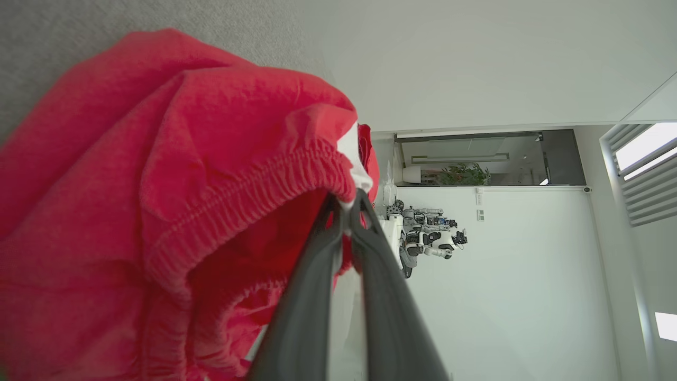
Which object has the greater depth, the point at 577,100 or the point at 563,197?
=> The point at 563,197
Please give distance of the point at 555,296 from the point at 448,315. Roughly is fine. Write numbers in words.
=> One hundred twenty-nine centimetres
How far from the camera would you say the point at 443,274 is? Roughly is fine. Write numbers in words.
=> Three hundred forty-six centimetres
Where along the depth axis is the point at 555,296, counting from the camera? Roughly is fine. Write numbers in words.
=> Three hundred two centimetres
How far do you reckon the point at 443,274 is from the point at 563,197? Roughly is fine. Write numbers in words.
=> One hundred ninety centimetres
If you stretched a string from the point at 554,160 straight to the point at 577,100, how long would it be? Roughly is fine. Write numbers in words.
=> Three hundred fifty-nine centimetres
Need depth of the point at 448,315 from the camera. Roughly is fine. Write numbers in words.
=> Three hundred twenty-eight centimetres
Would the point at 554,160 be more than 850 centimetres from the camera in this shot? Yes or no?
=> No
